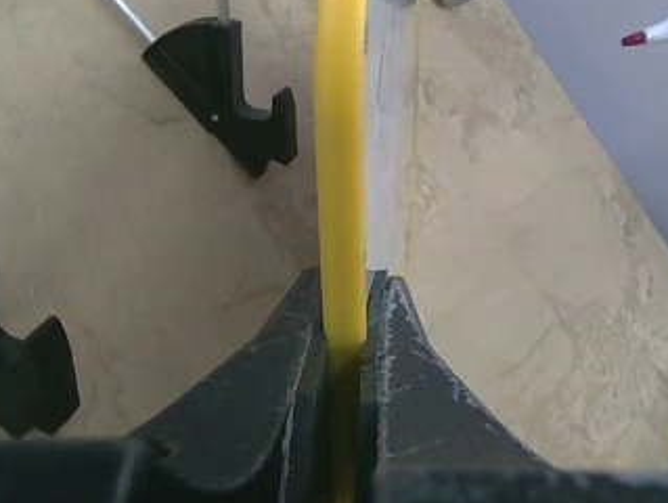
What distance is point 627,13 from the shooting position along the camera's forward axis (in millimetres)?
641

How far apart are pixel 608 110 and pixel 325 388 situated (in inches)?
24.88

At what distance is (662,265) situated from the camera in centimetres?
63.4

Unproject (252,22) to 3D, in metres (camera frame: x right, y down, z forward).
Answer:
(-0.041, -0.114, 0.401)

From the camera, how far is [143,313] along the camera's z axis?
289mm

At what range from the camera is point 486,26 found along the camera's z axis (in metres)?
0.60

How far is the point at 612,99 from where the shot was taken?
675 mm

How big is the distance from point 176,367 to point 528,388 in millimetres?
211

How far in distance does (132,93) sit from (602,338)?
0.33 meters

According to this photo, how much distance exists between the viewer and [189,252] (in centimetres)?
31.4

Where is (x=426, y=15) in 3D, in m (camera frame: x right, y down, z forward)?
(0.063, -0.161, 0.543)

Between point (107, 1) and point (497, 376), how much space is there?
0.25 m

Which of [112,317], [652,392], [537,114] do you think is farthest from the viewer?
[537,114]

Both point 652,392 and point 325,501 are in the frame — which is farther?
point 652,392

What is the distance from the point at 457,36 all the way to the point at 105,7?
0.29 m

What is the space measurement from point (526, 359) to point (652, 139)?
32.4 cm

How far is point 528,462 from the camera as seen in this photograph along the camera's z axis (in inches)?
3.11

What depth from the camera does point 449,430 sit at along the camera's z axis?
8.9 cm

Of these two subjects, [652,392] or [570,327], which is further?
[652,392]

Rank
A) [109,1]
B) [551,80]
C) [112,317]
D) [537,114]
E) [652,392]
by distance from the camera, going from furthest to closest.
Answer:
[551,80] → [537,114] → [652,392] → [109,1] → [112,317]

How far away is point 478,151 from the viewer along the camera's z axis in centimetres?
50.4

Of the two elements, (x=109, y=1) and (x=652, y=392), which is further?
(x=652, y=392)

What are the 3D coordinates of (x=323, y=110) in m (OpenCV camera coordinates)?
(-0.001, -0.016, 0.094)
